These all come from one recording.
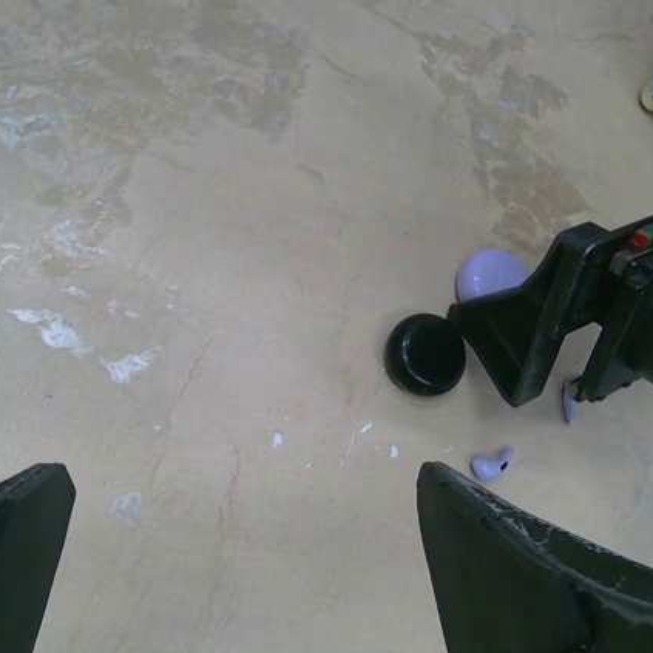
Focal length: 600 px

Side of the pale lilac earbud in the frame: right.
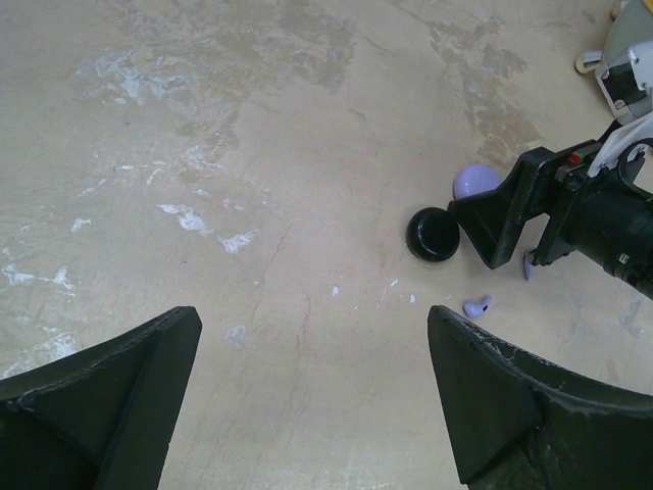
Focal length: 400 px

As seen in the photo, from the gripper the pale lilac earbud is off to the right.
